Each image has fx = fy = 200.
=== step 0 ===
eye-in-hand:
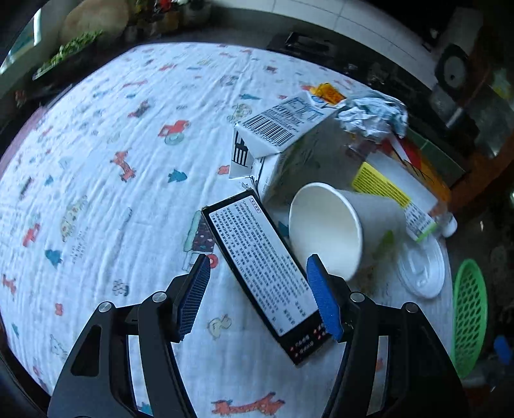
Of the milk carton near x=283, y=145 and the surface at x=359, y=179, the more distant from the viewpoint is the surface at x=359, y=179.
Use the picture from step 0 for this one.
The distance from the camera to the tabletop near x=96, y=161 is 16.4 cm.
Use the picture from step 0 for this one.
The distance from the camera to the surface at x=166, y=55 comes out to 34.3 cm.
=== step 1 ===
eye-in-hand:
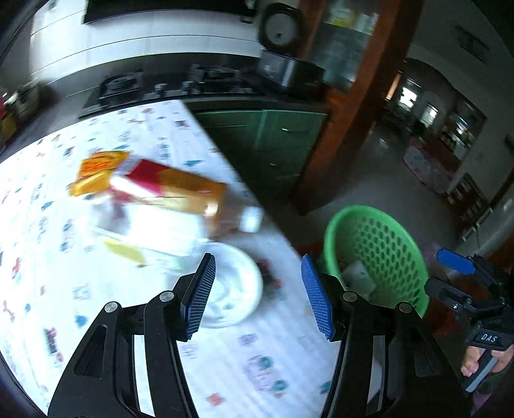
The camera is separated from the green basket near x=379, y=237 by 40.9 cm.
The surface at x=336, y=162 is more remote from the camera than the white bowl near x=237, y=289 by 88.6 cm.
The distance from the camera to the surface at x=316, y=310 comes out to 8.5 cm.
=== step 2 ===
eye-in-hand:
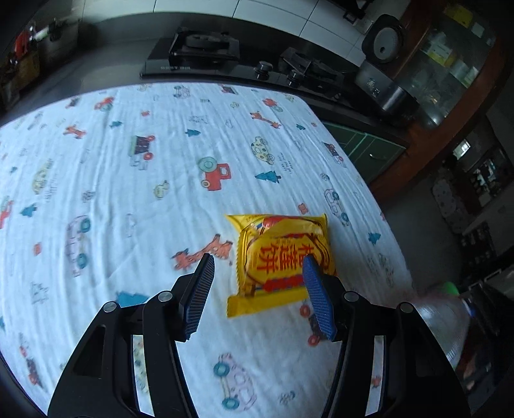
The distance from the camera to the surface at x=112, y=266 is 12.0 cm.
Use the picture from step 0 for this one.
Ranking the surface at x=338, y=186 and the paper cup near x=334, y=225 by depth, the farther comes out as the surface at x=338, y=186.
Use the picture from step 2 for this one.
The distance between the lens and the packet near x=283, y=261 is 13.4 cm.
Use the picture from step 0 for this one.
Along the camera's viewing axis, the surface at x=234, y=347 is 11.2 cm out.
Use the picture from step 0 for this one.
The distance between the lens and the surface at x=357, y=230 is 9.7 cm.
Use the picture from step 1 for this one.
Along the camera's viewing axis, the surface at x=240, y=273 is 21.1 cm out.
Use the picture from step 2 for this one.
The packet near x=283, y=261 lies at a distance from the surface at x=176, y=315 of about 8.4 cm.
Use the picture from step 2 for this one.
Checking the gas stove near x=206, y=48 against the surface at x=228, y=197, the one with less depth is the surface at x=228, y=197.
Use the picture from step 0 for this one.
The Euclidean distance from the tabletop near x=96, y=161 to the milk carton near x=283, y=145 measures 20.3 cm.
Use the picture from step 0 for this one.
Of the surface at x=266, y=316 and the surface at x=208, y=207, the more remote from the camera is the surface at x=208, y=207.
